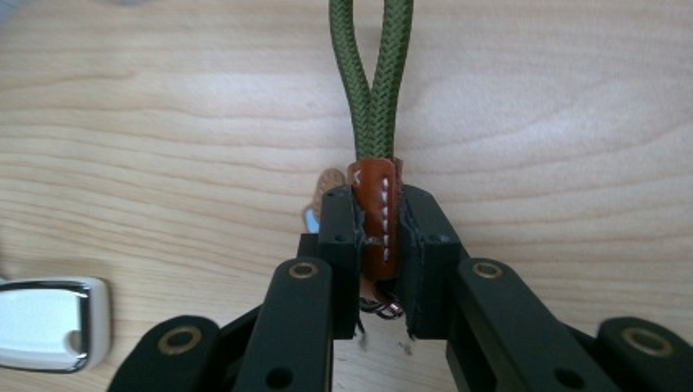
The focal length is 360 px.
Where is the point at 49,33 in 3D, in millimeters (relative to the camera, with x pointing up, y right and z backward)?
(80, -145, -173)

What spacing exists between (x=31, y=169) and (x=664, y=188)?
267 mm

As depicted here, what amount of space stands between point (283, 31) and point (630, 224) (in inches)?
5.73

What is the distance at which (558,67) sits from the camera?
122mm

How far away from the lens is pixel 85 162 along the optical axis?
168mm

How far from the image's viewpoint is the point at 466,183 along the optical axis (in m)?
0.129

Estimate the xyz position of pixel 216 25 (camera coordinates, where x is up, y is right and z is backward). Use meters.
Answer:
(0.074, -0.056, -0.152)

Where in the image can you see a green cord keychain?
(375,121)

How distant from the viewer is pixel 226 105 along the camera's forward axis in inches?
5.95

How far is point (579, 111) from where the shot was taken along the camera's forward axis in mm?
121

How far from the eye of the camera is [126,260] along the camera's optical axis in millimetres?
163

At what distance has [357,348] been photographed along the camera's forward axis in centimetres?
13.8

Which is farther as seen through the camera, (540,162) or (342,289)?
(540,162)

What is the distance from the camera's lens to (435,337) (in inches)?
3.14

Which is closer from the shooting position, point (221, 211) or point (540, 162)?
point (540, 162)

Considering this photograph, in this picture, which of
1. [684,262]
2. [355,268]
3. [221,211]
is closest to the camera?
[355,268]

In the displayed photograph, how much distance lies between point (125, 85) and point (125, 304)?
101 millimetres

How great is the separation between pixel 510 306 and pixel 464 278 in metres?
0.010

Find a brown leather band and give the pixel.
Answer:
[373,214]
